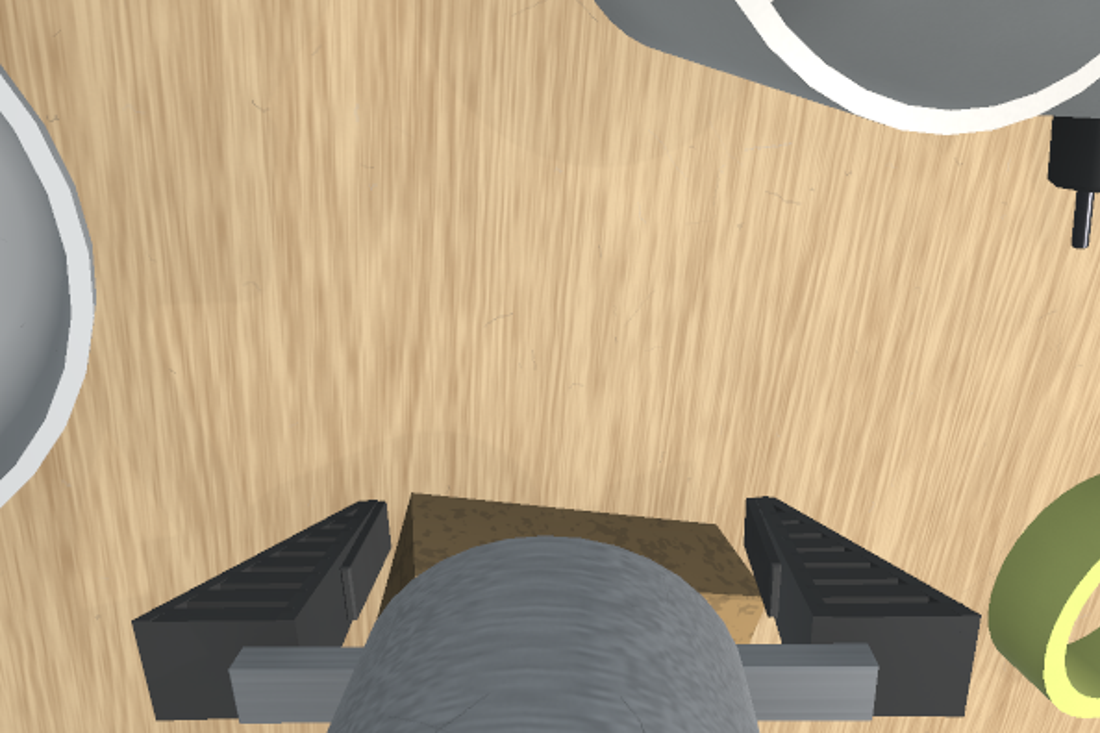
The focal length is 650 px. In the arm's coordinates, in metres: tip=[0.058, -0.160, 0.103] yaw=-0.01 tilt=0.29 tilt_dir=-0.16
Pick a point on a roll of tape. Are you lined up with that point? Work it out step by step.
Roll of tape: at (1067, 576)
Spot straight below the gripper: (552, 485)
Gap right in the picture: about 0.179 m
Gap up in the picture: about -0.060 m
Picture right, in the arm's axes = (cos(yaw), sin(yaw)) = (cos(-0.01), sin(-0.01)) = (1.000, -0.010)
Picture up, in the arm's axes = (-sin(yaw), cos(yaw)) = (0.010, 1.000)
Move = gap right * picture right + gap up * picture up = 0.179 * (1.000, -0.010) + (-0.060) * (0.010, 1.000) = (0.178, -0.062) m
Goal = tip + move = (0.058, -0.160) + (0.178, -0.062) = (0.236, -0.222) m
Distance to move = sqrt(0.178^2 + (-0.062)^2) = 0.188 m
Lined up (within 0.02 m)? 0.188 >= 0.02, so no
